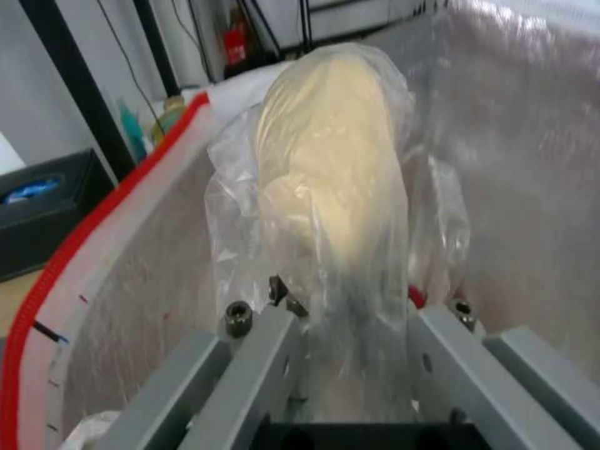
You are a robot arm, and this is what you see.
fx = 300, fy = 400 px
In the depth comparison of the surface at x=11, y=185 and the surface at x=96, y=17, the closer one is the surface at x=11, y=185.
